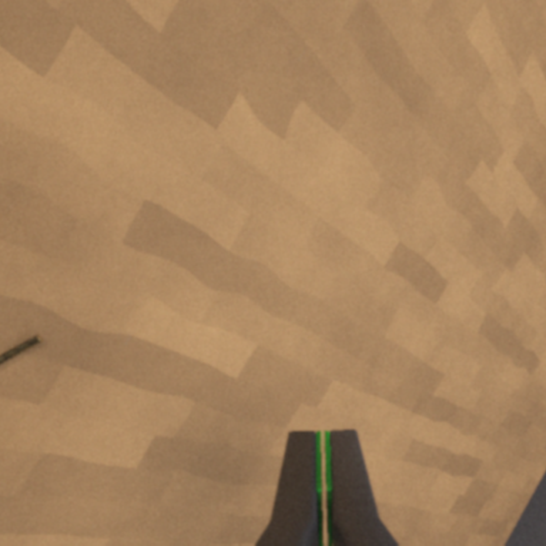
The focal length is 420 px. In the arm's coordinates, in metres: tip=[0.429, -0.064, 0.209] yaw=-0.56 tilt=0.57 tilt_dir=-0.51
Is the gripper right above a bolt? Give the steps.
Bolt: at (2, 358)
Going straight down, the gripper lands at: (158, 270)
Error right in the image: about -0.067 m
Error up in the image: about -0.022 m
Image right, in the arm's axes = (cos(yaw), sin(yaw)) = (cos(-0.56), sin(-0.56)) = (0.847, -0.531)
Image up, in the arm's axes = (-sin(yaw), cos(yaw)) = (0.531, 0.847)
Move = error right * image right + error up * image up = -0.067 * (0.847, -0.531) + (-0.022) * (0.531, 0.847) = (-0.068, 0.017) m
New position = tip + move = (0.429, -0.064) + (-0.068, 0.017) = (0.361, -0.047) m
Length of the move = sqrt((-0.068)^2 + 0.017^2) = 0.070 m
Lined up (within 0.02 m)? 0.070 >= 0.02, so no
